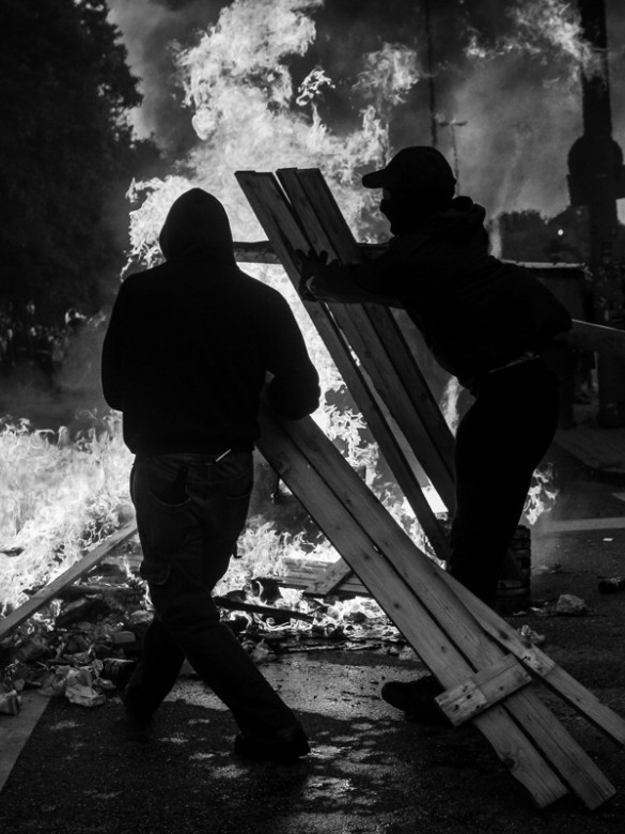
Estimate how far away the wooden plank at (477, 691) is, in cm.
368.0
